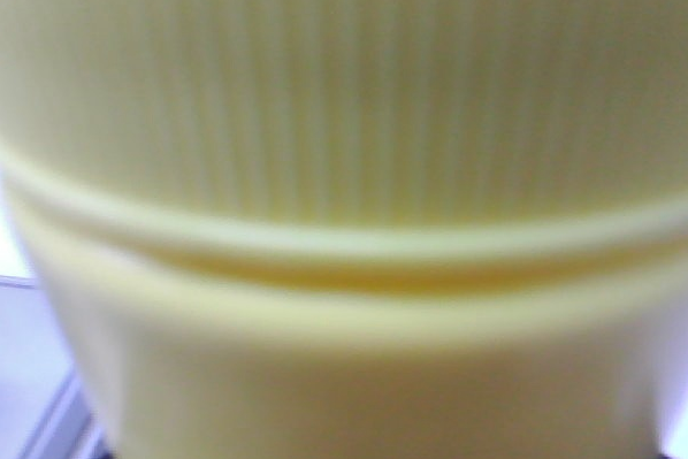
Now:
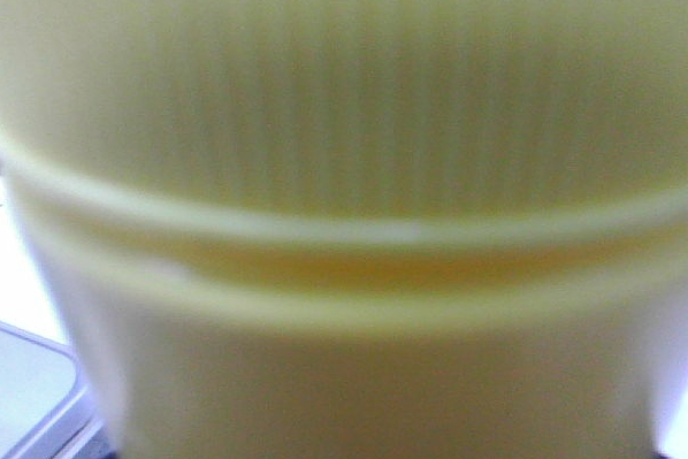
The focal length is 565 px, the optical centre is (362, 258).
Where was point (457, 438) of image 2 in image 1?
on the gripper
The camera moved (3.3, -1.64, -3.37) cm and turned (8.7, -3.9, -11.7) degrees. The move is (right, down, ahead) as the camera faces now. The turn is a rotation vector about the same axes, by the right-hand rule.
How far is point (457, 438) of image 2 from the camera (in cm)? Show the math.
In image 1: it moves with the camera, so can't triangulate
Estimated depth ≈ 9.6 cm
